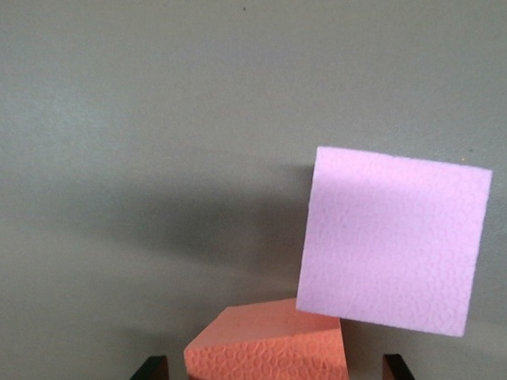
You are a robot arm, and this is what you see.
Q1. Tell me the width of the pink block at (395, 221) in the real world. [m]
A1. It measures about 0.059 metres.

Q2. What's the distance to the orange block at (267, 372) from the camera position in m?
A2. The depth is 0.131 metres.

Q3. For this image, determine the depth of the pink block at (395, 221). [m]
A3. About 0.126 metres.

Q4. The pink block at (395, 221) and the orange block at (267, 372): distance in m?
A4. 0.071 metres

